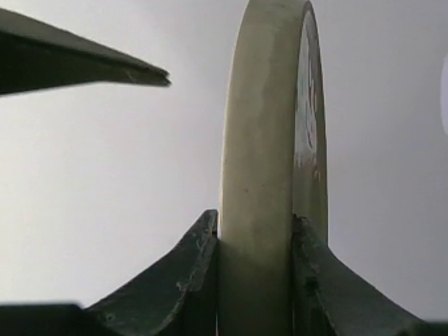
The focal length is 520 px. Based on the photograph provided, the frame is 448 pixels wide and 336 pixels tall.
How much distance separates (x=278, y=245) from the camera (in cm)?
12.0

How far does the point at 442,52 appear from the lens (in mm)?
643

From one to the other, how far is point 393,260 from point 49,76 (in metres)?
0.694

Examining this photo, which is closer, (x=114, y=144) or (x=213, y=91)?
(x=213, y=91)

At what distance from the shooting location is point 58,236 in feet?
2.937

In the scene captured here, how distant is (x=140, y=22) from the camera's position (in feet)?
2.383

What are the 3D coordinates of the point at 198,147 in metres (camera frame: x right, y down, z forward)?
(-0.037, -0.032, 0.773)

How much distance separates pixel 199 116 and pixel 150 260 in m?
0.268

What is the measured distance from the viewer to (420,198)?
72.0 cm

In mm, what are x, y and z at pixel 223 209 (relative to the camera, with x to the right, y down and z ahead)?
(0, 10, 123)

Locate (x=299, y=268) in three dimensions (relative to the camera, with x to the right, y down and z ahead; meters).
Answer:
(0.015, 0.020, 0.101)

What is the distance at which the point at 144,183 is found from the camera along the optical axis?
818mm

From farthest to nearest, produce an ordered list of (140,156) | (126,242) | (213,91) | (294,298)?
(126,242) > (140,156) > (213,91) > (294,298)

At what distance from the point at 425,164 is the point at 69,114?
1.750 ft

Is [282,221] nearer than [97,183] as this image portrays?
Yes

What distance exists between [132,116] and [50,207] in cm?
22.8

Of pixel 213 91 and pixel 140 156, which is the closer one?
pixel 213 91

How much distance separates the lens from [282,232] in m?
0.122

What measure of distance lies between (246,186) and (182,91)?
0.639 m

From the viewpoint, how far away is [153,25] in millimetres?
723

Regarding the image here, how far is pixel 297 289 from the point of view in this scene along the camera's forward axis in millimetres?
104

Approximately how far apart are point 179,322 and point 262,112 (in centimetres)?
6.8

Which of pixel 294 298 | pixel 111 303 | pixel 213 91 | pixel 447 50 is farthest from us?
pixel 213 91
